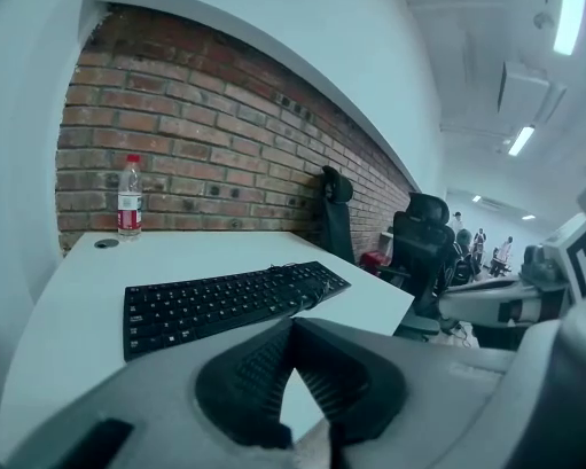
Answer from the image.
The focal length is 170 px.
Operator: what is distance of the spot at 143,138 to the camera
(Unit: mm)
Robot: 361mm
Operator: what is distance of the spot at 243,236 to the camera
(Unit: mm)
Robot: 624mm
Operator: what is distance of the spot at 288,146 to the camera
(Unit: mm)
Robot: 697mm
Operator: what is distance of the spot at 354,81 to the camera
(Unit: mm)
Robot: 618mm
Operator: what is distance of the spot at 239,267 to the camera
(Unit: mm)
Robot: 405mm
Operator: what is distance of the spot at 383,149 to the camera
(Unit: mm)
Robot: 1160mm
